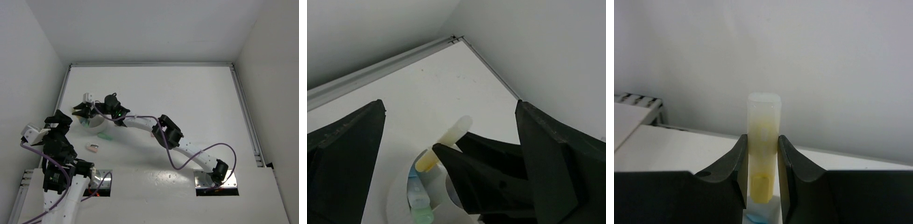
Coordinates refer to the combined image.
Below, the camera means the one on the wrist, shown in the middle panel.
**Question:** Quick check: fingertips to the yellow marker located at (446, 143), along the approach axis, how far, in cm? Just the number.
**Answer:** 4.3

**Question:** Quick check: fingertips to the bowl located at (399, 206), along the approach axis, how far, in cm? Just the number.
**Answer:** 0.9

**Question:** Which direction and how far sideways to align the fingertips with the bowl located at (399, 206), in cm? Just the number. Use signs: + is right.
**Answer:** -7.2

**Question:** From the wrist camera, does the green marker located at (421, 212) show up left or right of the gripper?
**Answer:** left

